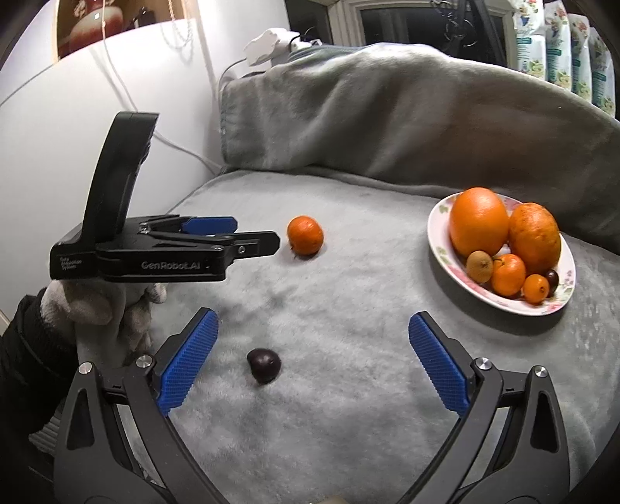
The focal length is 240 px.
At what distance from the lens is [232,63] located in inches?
16.03

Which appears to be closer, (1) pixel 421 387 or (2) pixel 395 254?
(1) pixel 421 387

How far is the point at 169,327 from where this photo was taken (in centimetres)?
20.0

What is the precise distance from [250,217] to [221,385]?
0.762ft

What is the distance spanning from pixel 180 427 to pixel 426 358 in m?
0.178

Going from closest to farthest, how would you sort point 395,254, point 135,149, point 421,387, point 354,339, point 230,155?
point 135,149, point 421,387, point 354,339, point 395,254, point 230,155

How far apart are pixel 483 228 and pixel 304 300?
6.78 inches

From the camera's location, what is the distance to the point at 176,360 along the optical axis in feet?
0.228

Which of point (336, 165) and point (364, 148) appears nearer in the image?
point (364, 148)

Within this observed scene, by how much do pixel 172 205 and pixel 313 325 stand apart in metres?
0.393

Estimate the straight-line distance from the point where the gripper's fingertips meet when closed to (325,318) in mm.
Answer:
67

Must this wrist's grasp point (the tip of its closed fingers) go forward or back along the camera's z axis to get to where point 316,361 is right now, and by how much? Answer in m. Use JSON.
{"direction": "forward", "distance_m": 0.031}

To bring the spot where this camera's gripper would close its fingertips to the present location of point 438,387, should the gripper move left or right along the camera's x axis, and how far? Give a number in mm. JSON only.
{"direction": "right", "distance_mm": 50}

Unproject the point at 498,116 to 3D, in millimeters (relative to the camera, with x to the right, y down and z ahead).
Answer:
(221, -152, 187)

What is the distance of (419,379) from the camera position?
5.24 inches

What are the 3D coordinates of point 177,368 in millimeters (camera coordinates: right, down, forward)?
(-49, 45, 68)

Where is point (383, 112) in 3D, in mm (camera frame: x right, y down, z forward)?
(97, -179, 278)

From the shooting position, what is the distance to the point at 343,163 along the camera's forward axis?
1.215 ft

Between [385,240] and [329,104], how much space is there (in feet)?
0.677

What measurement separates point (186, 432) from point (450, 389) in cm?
17.7

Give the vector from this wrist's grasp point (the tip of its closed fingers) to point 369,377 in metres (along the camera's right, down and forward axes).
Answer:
(0.039, 0.055, 0.014)

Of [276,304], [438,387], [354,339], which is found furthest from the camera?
[276,304]

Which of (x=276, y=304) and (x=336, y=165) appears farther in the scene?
(x=336, y=165)

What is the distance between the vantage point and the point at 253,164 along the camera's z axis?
44.9 centimetres

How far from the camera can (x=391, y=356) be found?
0.153 m

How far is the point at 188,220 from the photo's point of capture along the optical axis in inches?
8.43

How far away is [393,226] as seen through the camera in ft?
0.868
